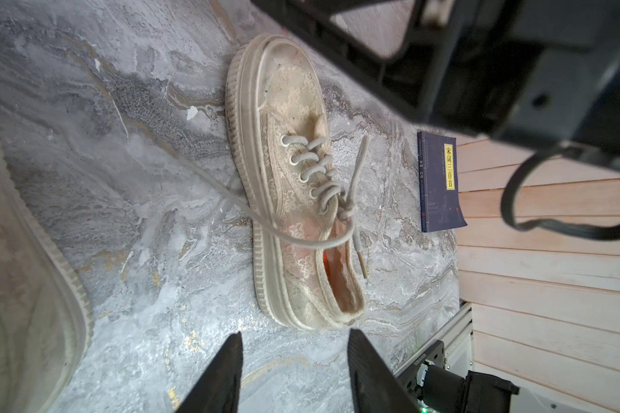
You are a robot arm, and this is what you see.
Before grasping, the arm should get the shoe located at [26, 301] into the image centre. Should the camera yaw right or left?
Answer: left
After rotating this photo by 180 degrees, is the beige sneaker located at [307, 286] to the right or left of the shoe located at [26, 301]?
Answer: left
